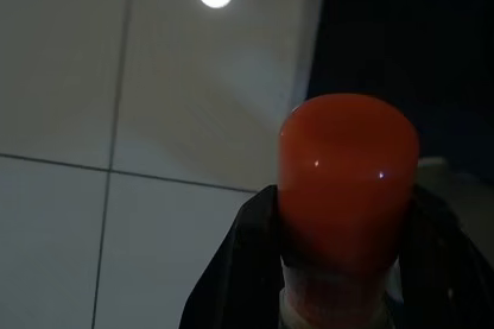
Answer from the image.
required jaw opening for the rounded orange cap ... 2.4 centimetres
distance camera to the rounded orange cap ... 8.3 centimetres
